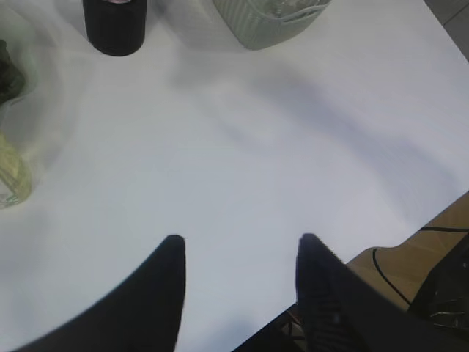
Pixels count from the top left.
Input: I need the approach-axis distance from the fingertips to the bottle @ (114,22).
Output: The bottle @ (114,22): 38.3 cm.
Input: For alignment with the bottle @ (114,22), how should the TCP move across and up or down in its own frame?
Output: In the tool frame, pointing the fingers straight at the bottle @ (114,22) calls for a shift of 15.4 cm to the left and 7.5 cm up.
